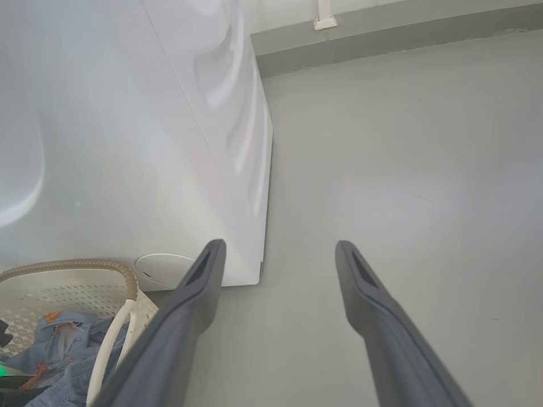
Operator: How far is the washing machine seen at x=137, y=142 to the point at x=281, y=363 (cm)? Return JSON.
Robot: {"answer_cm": 31.7}
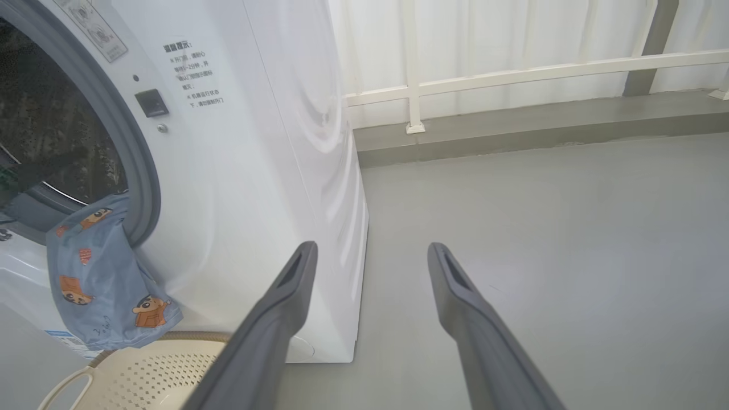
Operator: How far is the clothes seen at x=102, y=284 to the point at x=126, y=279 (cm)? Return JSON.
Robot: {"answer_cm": 2.4}
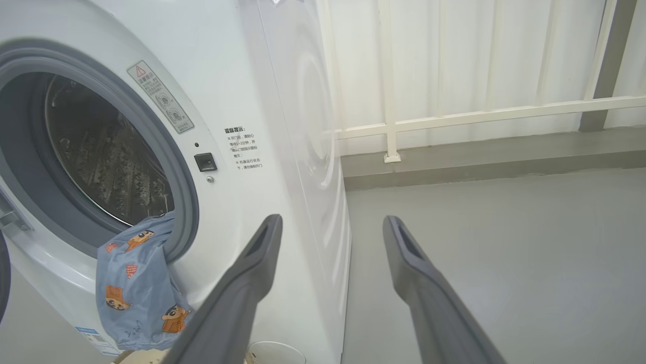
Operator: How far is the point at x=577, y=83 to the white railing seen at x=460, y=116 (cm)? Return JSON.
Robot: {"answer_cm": 39.1}
